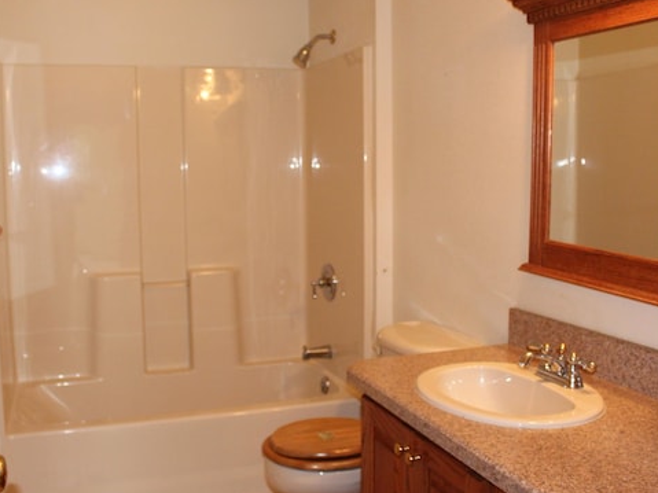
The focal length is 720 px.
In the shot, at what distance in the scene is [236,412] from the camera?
2994 millimetres

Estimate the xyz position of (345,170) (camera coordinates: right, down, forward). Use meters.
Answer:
(0.07, -0.34, 3.23)

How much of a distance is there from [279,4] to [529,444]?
2.89 metres

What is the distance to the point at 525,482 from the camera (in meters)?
1.28

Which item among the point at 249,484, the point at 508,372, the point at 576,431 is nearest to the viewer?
the point at 576,431

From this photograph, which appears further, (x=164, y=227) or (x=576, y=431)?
(x=164, y=227)

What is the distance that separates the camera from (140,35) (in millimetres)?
3527

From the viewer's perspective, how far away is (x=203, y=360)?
371 centimetres

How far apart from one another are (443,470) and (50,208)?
2566 mm

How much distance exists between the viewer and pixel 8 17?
10.9 ft

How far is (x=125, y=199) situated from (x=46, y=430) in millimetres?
1223

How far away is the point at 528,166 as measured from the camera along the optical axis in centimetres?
211

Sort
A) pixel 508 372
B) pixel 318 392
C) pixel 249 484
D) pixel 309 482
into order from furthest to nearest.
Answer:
pixel 318 392 > pixel 249 484 > pixel 309 482 > pixel 508 372

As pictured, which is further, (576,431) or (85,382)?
(85,382)

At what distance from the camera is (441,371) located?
1861 mm

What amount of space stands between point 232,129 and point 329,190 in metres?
0.65

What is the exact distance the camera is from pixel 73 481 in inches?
112

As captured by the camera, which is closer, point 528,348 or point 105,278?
point 528,348

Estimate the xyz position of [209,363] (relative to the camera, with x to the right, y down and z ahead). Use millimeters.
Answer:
(-617, 603, 3721)

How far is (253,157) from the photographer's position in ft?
12.4

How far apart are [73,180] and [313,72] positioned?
1.30 m

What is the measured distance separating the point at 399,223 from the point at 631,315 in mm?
1249

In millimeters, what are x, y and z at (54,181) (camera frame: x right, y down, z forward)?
(-1332, -313, 3458)
